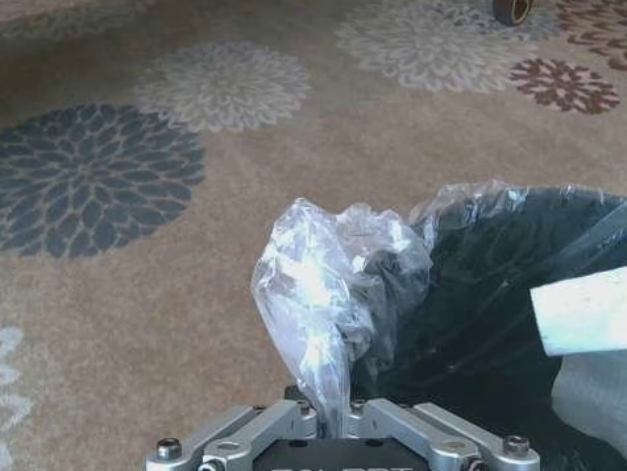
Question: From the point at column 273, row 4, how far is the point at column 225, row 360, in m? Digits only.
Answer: 0.982

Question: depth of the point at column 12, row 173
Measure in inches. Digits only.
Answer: 31.3

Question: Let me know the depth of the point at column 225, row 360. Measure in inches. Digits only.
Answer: 23.2

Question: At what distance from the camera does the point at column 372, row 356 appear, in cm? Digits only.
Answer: 18.8

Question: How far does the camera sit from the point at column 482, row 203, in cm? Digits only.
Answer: 22.1

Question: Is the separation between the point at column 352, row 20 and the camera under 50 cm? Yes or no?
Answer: No.

